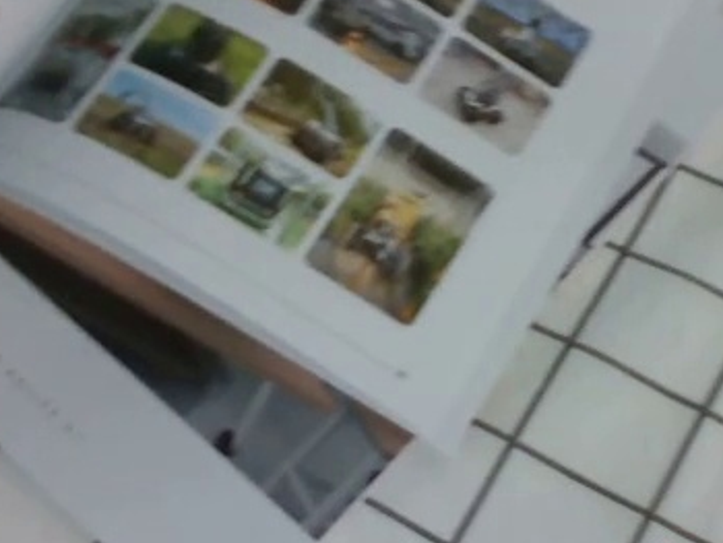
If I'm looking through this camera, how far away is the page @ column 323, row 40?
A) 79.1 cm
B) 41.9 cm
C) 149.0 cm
B) 41.9 cm
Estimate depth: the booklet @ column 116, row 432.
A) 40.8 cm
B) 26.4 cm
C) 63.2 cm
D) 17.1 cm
A) 40.8 cm
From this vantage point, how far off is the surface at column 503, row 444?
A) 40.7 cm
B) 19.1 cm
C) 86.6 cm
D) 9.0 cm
A) 40.7 cm
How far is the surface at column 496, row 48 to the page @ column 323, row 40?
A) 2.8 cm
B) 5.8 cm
B) 5.8 cm
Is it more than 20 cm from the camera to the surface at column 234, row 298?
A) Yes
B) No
A) Yes
